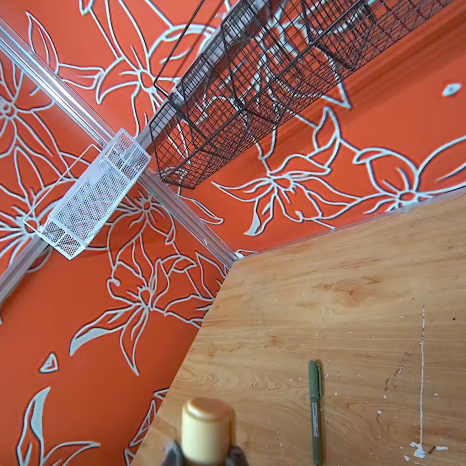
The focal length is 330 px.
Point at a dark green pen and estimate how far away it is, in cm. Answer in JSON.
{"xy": [316, 388], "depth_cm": 46.5}
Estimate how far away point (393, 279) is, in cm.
49.1
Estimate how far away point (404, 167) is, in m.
0.540
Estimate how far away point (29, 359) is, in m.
0.689
